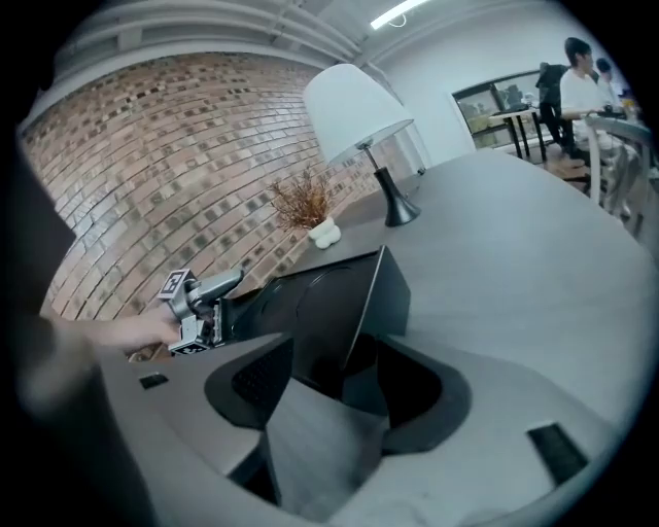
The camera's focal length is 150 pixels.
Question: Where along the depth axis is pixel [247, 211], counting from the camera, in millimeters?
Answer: 618 millimeters

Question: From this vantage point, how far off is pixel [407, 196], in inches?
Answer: 18.9 inches

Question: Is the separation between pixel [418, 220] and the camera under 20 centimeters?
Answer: no

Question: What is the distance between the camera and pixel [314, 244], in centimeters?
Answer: 67.1 centimeters

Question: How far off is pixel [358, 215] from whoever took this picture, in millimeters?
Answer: 618 millimeters

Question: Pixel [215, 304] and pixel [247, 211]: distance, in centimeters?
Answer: 50.0 centimeters

